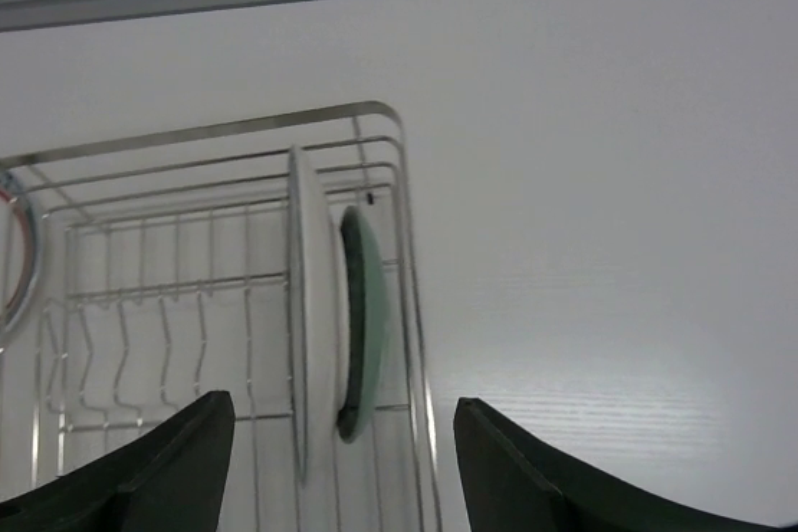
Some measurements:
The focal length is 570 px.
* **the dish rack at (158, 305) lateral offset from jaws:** left 15.5 centimeters
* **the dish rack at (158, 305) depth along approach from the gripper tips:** 24.4 centimeters
